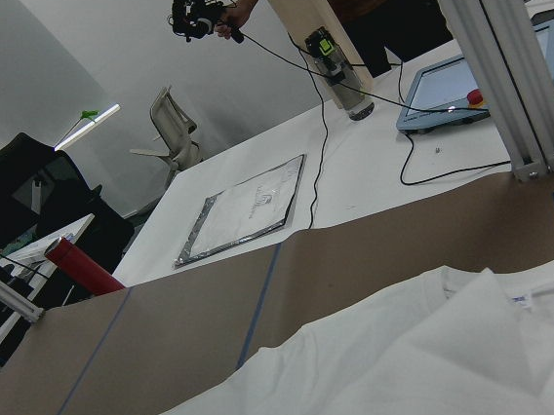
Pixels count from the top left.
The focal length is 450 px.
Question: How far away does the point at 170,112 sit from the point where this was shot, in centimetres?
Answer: 249.5 centimetres

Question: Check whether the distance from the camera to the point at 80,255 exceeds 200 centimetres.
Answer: no

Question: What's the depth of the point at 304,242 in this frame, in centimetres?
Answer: 69.9 centimetres

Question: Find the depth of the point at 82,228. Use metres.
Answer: 2.136 metres

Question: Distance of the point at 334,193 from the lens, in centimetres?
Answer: 95.4 centimetres

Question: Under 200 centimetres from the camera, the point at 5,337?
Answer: yes

